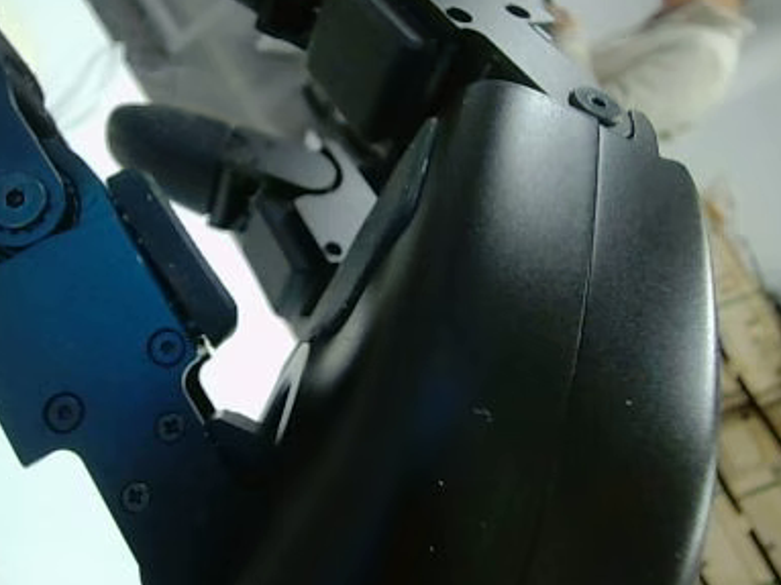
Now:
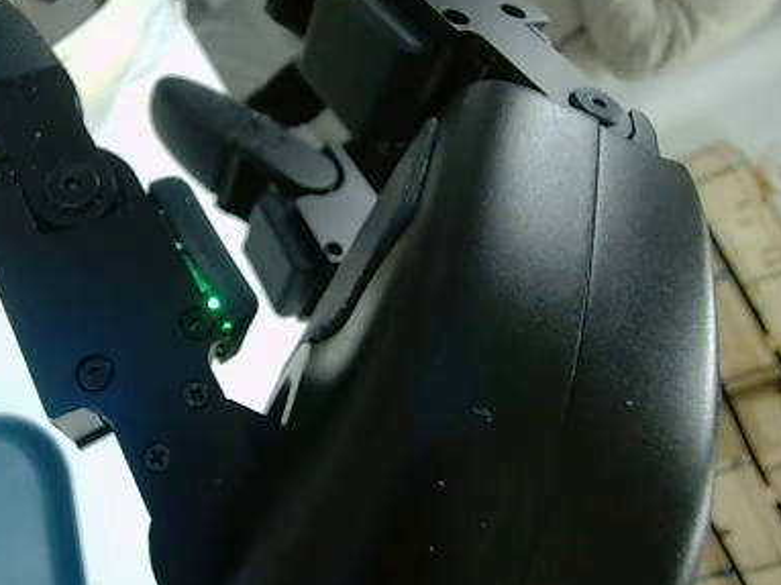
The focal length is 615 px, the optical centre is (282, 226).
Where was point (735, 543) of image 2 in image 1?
[712, 574]
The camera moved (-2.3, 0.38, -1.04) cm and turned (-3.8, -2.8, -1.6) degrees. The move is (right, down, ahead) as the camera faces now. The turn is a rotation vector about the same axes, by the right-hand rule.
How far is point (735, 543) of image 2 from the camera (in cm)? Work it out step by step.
Match in image 1: (712, 574)
Lens distortion: small
Without the rotation = (712, 574) rotated by (3.8, 2.8, 1.6) degrees = (732, 545)
Parallax in x = 732 - 735 = -3 px, too small to triangulate
Estimated depth ≈ 295.2 cm
